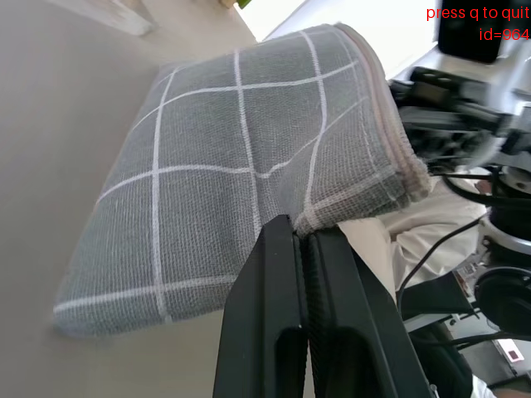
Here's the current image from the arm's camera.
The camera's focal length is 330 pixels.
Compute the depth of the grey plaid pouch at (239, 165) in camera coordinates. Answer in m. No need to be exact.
0.13
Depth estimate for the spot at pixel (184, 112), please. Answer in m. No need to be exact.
0.15
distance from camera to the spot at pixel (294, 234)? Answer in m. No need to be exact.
0.08
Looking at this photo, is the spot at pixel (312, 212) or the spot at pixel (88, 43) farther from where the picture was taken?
spot at pixel (88, 43)
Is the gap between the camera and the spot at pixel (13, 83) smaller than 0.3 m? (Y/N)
Y
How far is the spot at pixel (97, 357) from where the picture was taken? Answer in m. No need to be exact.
0.10
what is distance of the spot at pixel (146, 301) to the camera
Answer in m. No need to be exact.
0.10
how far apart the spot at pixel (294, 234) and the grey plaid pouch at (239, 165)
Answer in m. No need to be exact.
0.06
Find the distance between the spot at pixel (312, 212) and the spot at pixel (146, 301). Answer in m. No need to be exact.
0.06
